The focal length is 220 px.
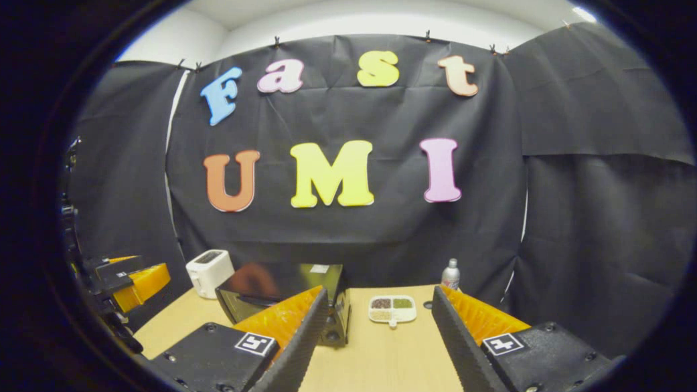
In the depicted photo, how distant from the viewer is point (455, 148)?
0.818 metres

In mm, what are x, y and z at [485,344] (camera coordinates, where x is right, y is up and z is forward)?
(54, -69, 53)

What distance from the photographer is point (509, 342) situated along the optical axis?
0.157 ft

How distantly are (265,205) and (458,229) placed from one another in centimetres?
83.2

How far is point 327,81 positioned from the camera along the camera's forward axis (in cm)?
88.0

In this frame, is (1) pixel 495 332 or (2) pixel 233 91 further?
(2) pixel 233 91

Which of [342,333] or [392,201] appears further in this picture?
[392,201]

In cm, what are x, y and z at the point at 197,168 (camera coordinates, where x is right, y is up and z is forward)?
(-73.6, 15.8, 83.8)

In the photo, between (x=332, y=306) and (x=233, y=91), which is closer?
(x=332, y=306)

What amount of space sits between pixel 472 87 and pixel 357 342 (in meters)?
1.285

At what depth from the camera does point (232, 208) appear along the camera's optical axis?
855 mm

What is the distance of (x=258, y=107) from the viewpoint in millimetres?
861

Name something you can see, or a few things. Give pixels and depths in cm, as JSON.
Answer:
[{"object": "divided snack tray", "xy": [392, 310], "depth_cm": 59.8}]

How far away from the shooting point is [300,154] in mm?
889

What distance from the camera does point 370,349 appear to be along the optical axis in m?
0.433

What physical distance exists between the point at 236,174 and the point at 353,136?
1.786 feet

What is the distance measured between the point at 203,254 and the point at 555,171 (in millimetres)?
1565

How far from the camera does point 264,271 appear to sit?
58.6 cm
